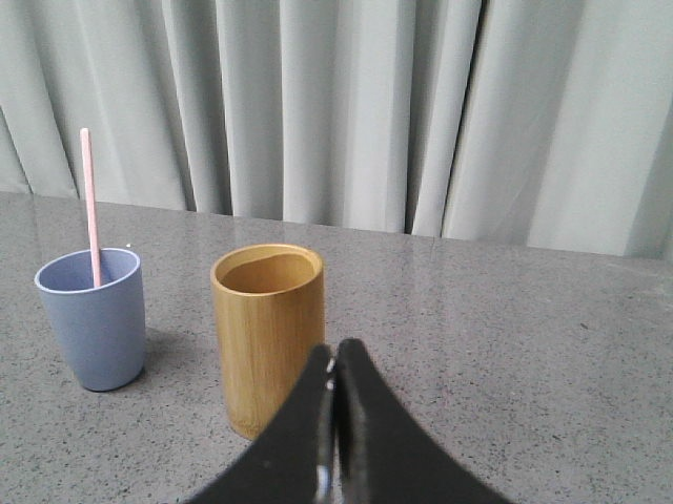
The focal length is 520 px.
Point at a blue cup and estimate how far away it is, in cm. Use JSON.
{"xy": [97, 320], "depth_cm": 40.2}
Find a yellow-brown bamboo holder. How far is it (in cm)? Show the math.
Pixel: (265, 307)
Edges: (219, 345), (322, 333)
Size in the image = √((322 − 219)² + (345 − 333)²) = 104 px
Real size ≈ 7.4 cm
Depth = focal length × real size / size in the image = 520 × 7.4 / 104 = 37.0 cm
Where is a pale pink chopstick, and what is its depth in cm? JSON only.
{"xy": [85, 137], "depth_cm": 45.2}
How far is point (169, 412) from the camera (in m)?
0.42
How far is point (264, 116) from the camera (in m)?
0.77
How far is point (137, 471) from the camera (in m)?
0.37
